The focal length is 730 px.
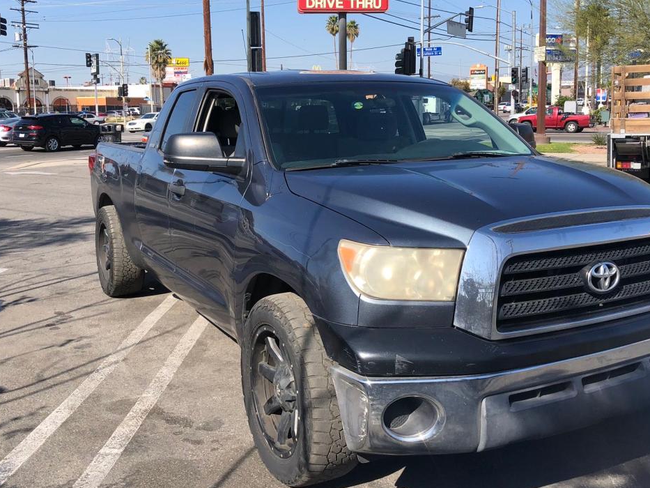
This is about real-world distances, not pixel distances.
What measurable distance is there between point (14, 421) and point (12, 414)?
0.34ft

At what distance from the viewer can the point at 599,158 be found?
2040 centimetres

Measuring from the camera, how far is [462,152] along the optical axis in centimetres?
404

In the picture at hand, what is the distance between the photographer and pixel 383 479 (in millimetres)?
3382

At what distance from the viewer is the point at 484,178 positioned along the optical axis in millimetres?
3310

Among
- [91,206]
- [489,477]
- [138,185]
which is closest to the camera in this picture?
[489,477]

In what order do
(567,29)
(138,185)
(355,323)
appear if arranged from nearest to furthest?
(355,323), (138,185), (567,29)

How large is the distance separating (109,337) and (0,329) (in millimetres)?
954

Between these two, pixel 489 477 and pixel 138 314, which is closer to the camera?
pixel 489 477

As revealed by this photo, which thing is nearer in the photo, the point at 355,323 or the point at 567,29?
the point at 355,323

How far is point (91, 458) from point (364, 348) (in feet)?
5.62

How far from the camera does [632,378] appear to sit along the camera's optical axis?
294cm

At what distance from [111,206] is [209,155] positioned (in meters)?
2.87

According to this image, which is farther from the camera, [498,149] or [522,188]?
[498,149]

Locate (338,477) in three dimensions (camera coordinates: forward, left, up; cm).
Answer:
(316, -6, -99)

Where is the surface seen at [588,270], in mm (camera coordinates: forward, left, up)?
(2815, -1013, -103)

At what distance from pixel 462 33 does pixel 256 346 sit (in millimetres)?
48917

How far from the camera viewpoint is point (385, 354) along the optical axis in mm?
2669

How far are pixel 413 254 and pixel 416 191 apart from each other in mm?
442

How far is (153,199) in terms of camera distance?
16.4 ft

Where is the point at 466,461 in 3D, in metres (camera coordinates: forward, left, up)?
(3.52, -0.67, -1.03)

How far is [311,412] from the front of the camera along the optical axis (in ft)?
9.59

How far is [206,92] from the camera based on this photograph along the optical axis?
4809 millimetres
